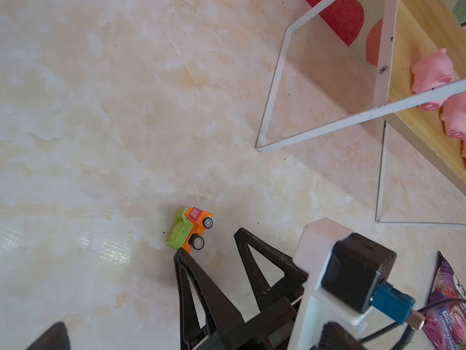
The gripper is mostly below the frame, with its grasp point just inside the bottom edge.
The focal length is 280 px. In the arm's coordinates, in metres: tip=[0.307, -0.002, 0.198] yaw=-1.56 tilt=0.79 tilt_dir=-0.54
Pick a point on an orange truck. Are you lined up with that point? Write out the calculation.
Orange truck: pixel (192, 219)
Where the gripper would land, going straight down: (98, 271)
Error right in the picture ≈ 0.085 m
Error up in the picture ≈ 0.045 m
Picture right, in the arm's axes = (cos(yaw), sin(yaw)) = (cos(-1.56), sin(-1.56)) = (0.011, -1.000)
Picture up, in the arm's axes = (-sin(yaw), cos(yaw)) = (1.000, 0.011)
Move = error right * picture right + error up * picture up = 0.085 * (0.011, -1.000) + 0.045 * (1.000, 0.011) = (0.046, -0.085) m
Goal = tip + move = (0.307, -0.002) + (0.046, -0.085) = (0.353, -0.087) m
Distance to move = sqrt(0.046^2 + (-0.085)^2) = 0.097 m
Lined up (within 0.02 m)? 0.097 >= 0.02, so no
